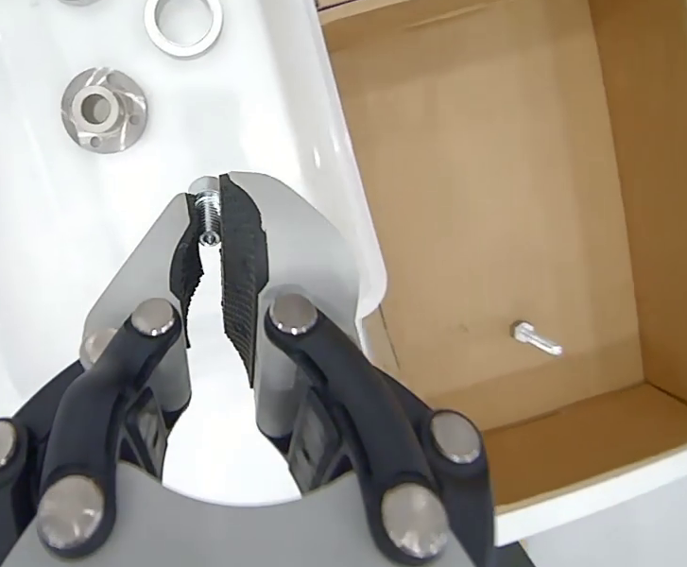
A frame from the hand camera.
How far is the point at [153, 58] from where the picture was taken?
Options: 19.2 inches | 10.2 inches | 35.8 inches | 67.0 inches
10.2 inches
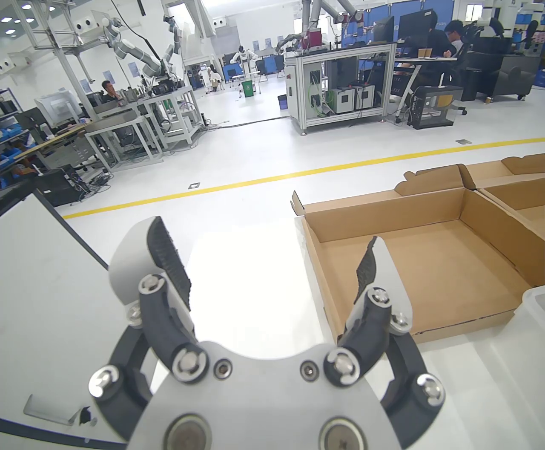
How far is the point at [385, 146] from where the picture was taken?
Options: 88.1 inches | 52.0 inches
88.1 inches
